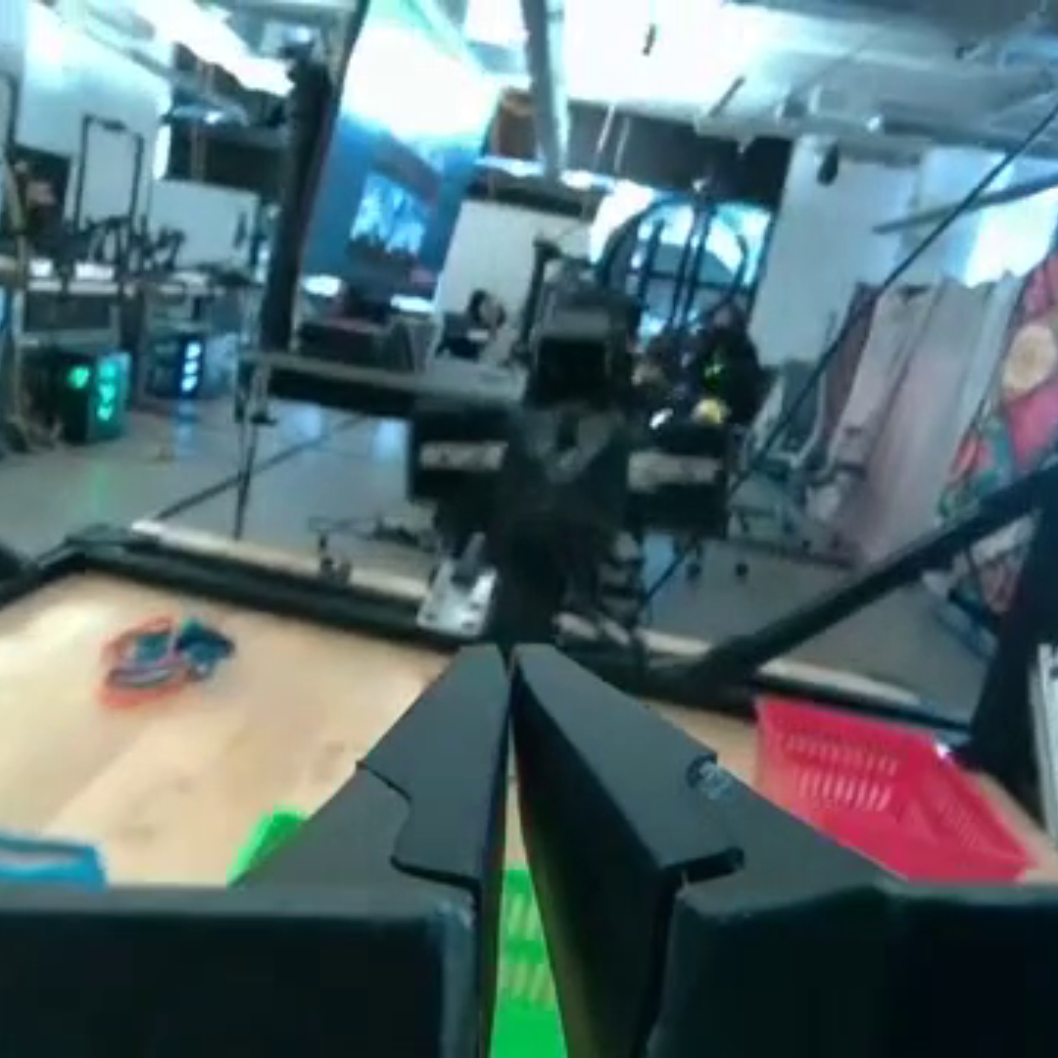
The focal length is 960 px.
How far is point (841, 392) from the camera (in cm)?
429.3
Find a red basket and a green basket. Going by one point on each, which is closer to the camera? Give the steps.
Red basket: at (856, 774), depth ≈ 59.3 cm
Green basket: at (527, 988), depth ≈ 36.4 cm
Comparison: 36.4 < 59.3
Closer to the camera: green basket
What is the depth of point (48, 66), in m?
4.356
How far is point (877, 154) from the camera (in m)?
4.251
